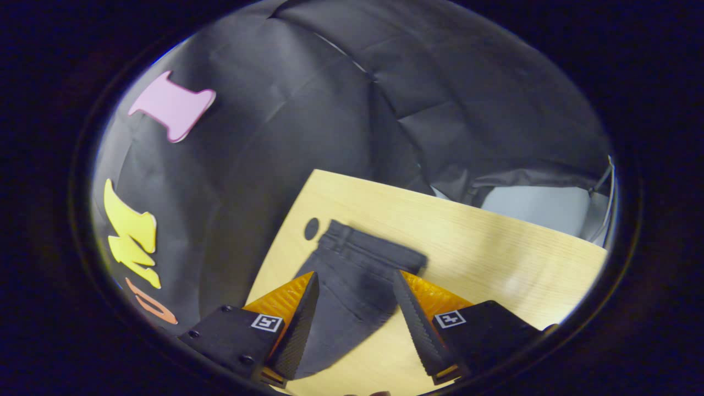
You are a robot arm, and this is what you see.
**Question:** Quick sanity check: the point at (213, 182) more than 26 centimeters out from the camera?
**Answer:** Yep.

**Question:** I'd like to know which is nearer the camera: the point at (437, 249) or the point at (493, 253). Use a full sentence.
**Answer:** Comparing how far the point at (437, 249) and the point at (493, 253) are from the camera, the nearer is the point at (493, 253).

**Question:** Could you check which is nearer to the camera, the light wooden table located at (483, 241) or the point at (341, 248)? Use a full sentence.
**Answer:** Checking the light wooden table located at (483, 241) against the point at (341, 248), the one with less depth is the light wooden table located at (483, 241).

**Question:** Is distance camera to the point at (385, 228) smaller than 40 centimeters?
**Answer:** Yep.

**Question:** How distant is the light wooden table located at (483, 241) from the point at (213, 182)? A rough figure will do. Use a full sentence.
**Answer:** Measured point to point, the point at (213, 182) and the light wooden table located at (483, 241) are 52 centimeters apart.

